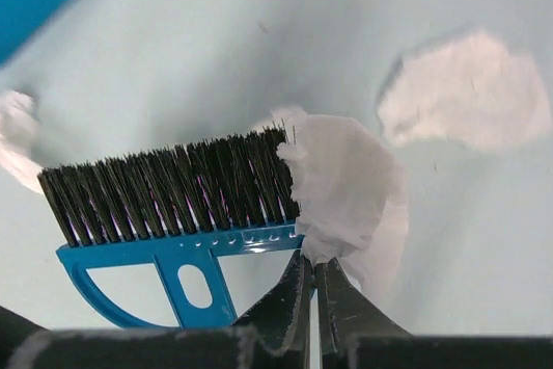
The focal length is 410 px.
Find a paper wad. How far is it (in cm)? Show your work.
Position in the image: (346, 193)
Endpoints: (296, 217), (406, 191)
Size in pixels = √((406 - 296)² + (217 - 191)²) = 113 px
Actual size ≈ 4.1 cm
Distance from the camera = focal length · actual size / size in pixels = 410 · 4.1 / 113 = 14.9 cm
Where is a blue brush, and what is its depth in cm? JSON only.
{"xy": [180, 260], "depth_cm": 15.5}
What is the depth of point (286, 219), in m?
0.144
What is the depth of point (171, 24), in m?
0.268
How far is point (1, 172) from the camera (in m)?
0.278
